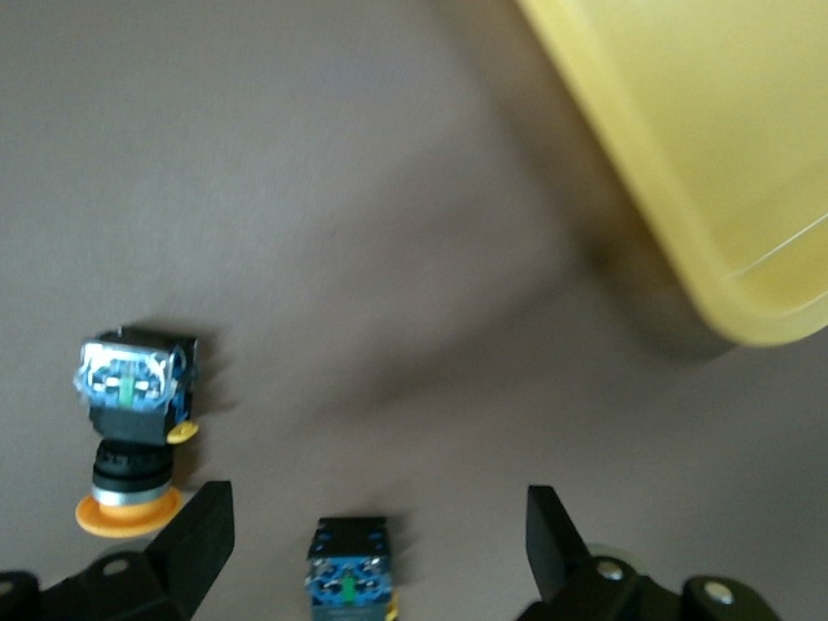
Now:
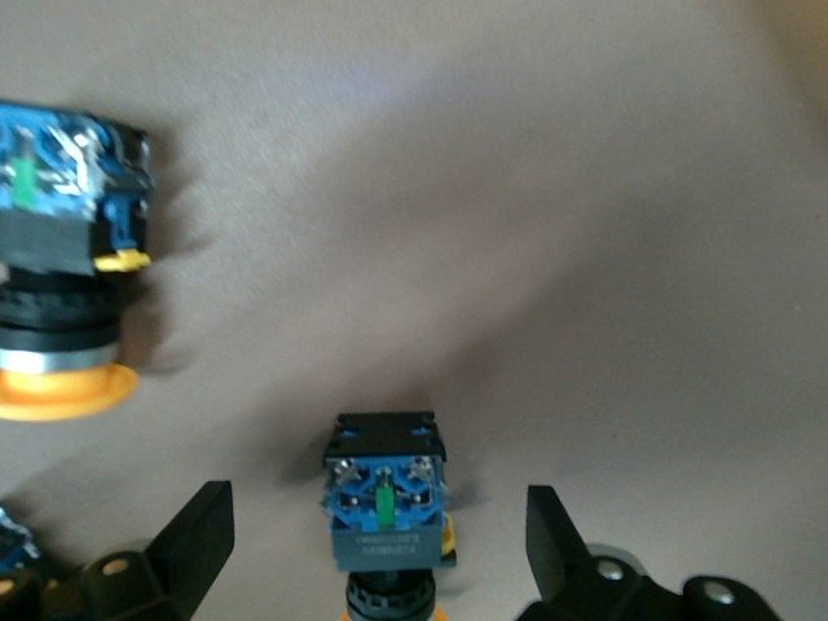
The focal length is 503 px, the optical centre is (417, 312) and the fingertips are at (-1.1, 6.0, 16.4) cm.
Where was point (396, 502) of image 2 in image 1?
[355, 587]
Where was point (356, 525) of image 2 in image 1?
[328, 603]
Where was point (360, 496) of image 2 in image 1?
[331, 582]
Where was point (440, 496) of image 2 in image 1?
[385, 582]
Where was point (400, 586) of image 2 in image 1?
out of view
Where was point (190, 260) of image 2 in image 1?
[222, 416]
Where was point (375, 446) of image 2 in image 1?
[342, 549]
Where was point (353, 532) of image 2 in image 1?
[326, 607]
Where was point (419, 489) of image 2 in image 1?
[371, 578]
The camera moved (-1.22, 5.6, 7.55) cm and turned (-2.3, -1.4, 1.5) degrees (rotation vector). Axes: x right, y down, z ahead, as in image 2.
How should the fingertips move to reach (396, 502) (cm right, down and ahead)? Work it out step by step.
Same point in image 1: (355, 587)
Lens distortion: small
Without the rotation = (355, 587) rotated by (2.3, 1.4, -1.5) degrees = (375, 562)
Shift in y = 562 - 502 = 60 px
Pixels from centre = 562 - 312 = 250 px
Depth = (focal length × move down - pixels from centre × move ahead) / shift = (503 × 5.6 - 250 × 7.55) / 60 = (2816.8 - 1887.5) / 60 = 929.3 / 60 = 15.5 cm
Right of the camera = (x - centre x) × depth / focal length = (396 - 417) × 15.5 / 503 = -0.6 cm
Down from the camera = (y - centre y) × depth / focal length = (502 - 312) × 15.5 / 503 = 5.9 cm
From the fingertips = (right, down, depth) - fingertips = (-0.6, 5.9, 15.5) - (-1.1, 6.0, 16.4) = (0.5, -0.1, -0.9) cm
Would the fingertips close on that exact spot? yes
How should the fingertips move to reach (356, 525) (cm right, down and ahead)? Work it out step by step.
Same point in image 1: (328, 603)
Lens distortion: small
Without the rotation = (328, 603) rotated by (2.3, 1.4, -1.5) degrees = (350, 578)
Shift in y = 578 - 525 = 53 px
Pixels from centre = 578 - 312 = 266 px
Depth = (focal length × move down - pixels from centre × move ahead) / shift = (503 × 5.6 - 266 × 7.55) / 53 = (2816.8 - 2008.3) / 53 = 808.5 / 53 = 15.3 cm
Right of the camera = (x - centre x) × depth / focal length = (356 - 417) × 15.3 / 503 = -1.9 cm
Down from the camera = (y - centre y) × depth / focal length = (525 - 312) × 15.3 / 503 = 6.5 cm
From the fingertips = (right, down, depth) - fingertips = (-1.9, 6.5, 15.3) - (-1.1, 6.0, 16.4) = (-0.8, 0.5, -1.1) cm
Would the fingertips close on that exact spot? yes
